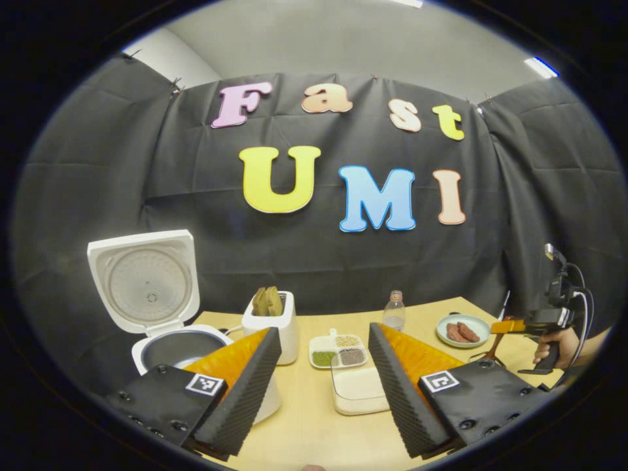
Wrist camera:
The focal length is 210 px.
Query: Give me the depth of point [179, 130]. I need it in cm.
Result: 81.6cm
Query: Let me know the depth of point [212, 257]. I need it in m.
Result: 0.886m
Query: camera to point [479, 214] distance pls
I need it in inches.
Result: 36.0in
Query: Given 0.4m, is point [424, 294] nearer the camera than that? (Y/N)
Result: N
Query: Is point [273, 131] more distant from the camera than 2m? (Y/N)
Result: N
